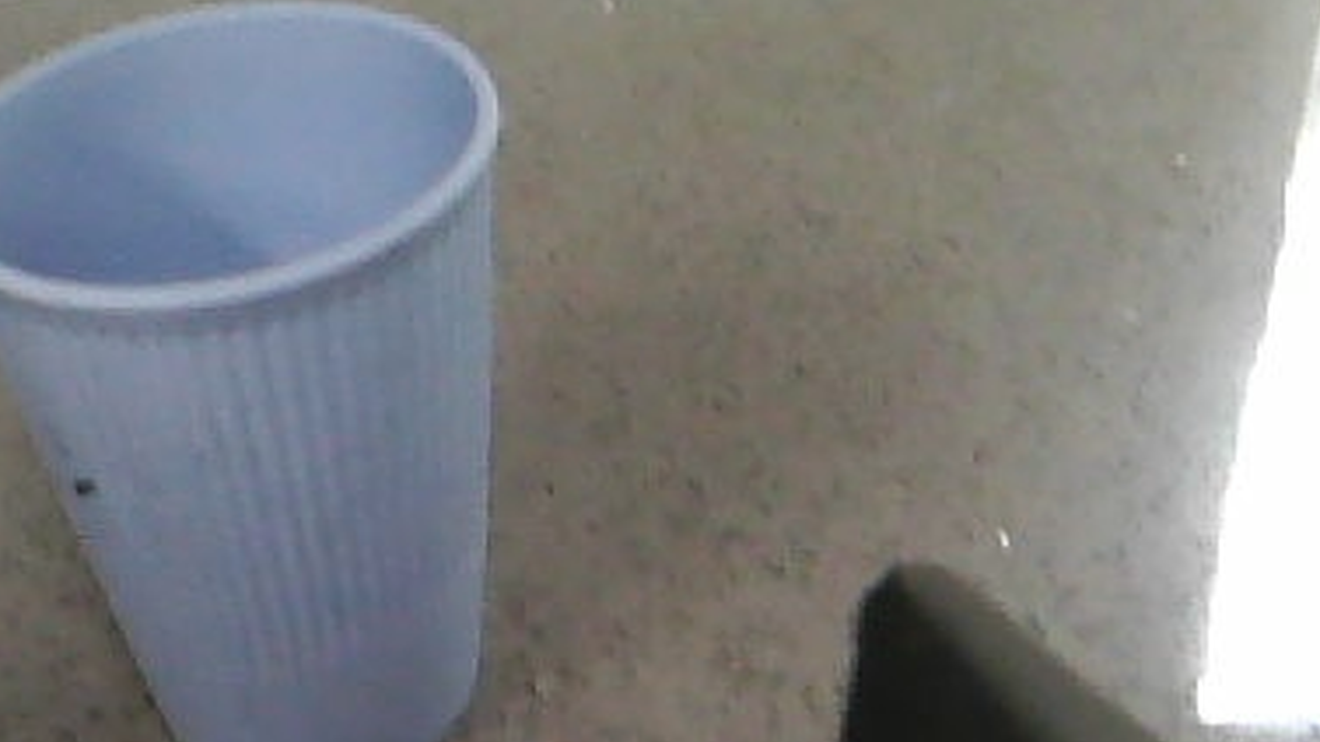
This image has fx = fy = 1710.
the light blue cup camera range ... 11.6 in.
gripper opening for the light blue cup ... 2.7 in.
the light blue cup length estimate ... 4.8 in.
